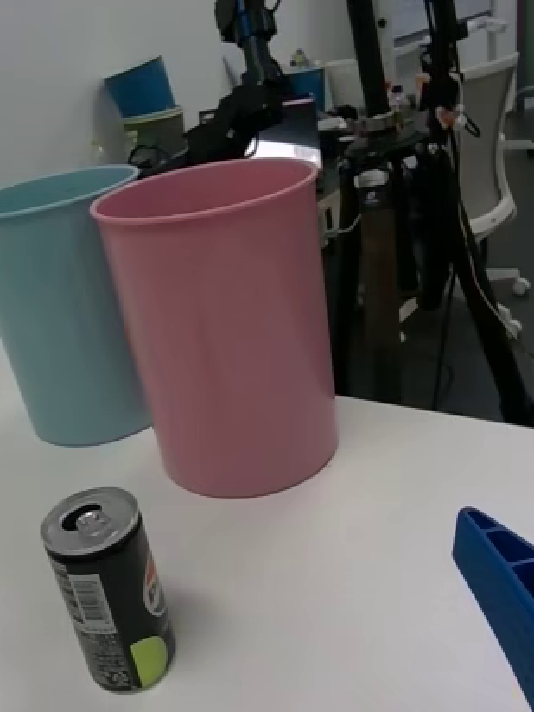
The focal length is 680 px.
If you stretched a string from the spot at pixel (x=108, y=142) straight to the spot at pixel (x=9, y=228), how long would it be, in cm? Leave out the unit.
175.9

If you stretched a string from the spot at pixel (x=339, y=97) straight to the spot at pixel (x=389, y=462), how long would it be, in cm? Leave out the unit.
268.6

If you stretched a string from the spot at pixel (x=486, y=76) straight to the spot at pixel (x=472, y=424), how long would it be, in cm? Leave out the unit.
197.5

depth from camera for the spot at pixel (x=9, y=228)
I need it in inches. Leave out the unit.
20.2

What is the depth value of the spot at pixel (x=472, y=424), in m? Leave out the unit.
0.565

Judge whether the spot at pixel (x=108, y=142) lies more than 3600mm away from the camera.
no

